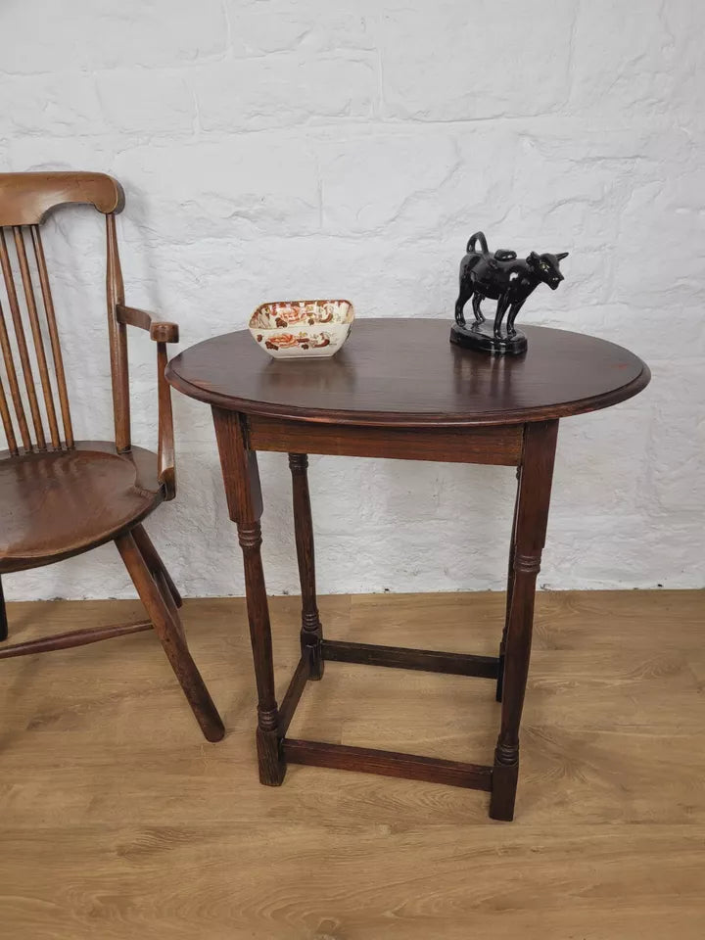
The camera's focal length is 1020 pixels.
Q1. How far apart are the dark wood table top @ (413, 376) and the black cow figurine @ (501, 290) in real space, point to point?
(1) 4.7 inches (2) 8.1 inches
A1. (2)

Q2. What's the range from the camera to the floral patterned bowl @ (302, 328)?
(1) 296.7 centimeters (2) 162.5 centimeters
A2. (2)

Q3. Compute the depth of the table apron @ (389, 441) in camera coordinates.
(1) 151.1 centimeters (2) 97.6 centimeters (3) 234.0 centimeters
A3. (1)

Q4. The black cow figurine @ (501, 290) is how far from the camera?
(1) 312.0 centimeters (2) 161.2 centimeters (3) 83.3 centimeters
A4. (2)

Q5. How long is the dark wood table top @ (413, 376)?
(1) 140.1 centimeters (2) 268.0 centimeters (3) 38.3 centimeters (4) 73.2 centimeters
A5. (4)

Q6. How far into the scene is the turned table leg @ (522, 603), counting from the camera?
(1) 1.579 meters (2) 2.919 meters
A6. (1)

